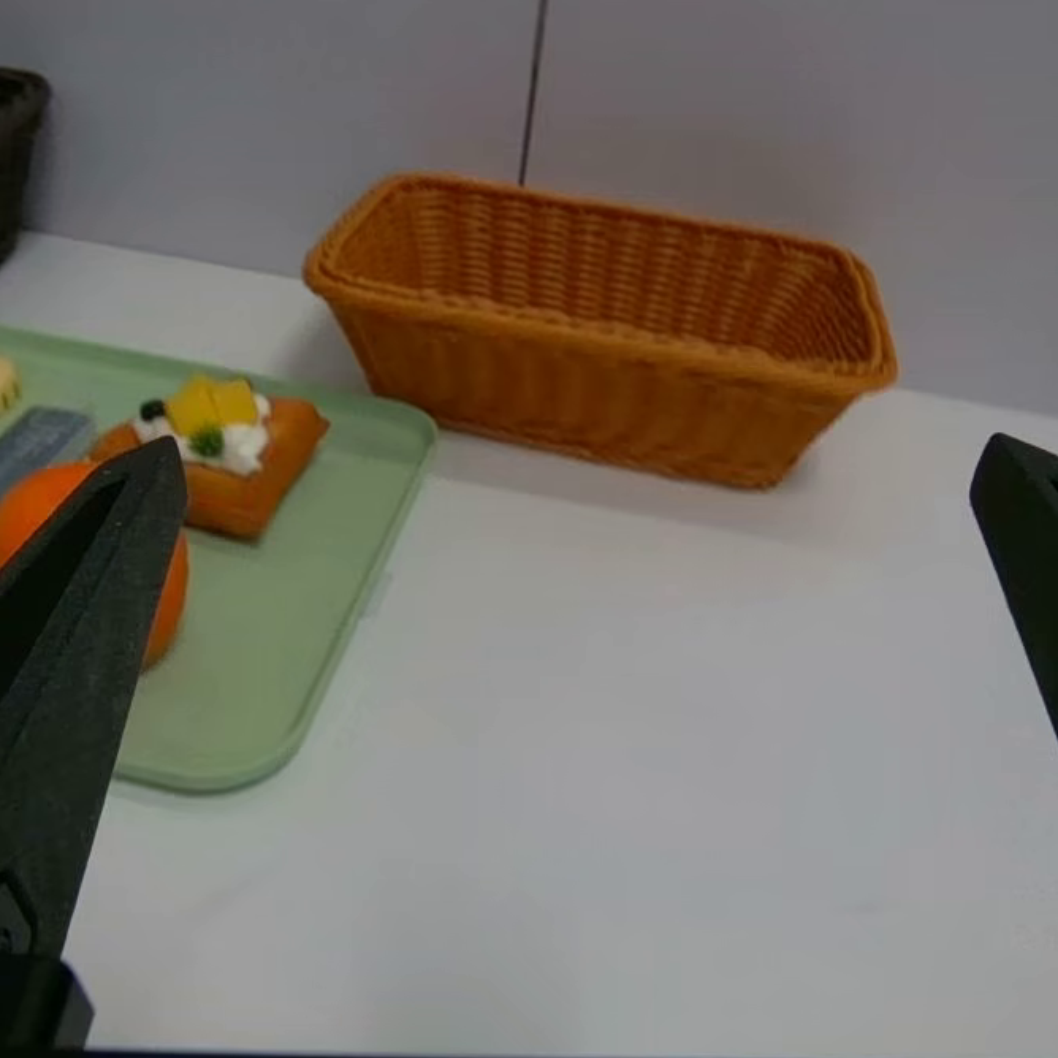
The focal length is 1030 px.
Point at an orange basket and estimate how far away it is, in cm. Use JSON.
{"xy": [615, 334], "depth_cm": 47.2}
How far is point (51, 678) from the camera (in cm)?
8.2
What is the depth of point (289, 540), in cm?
45.9
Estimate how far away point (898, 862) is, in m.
0.352
